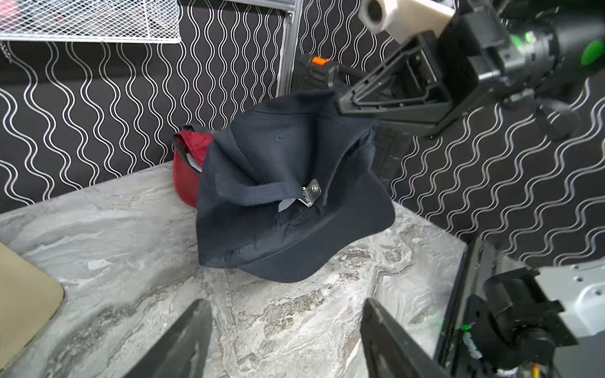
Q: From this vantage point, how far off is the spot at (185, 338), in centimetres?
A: 7.5 centimetres
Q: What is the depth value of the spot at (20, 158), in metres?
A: 0.410 metres
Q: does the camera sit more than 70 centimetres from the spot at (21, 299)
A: no
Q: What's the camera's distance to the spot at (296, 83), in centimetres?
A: 68.4 centimetres
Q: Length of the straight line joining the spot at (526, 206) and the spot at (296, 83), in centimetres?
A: 62.9 centimetres
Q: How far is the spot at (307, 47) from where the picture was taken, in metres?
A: 0.768 metres
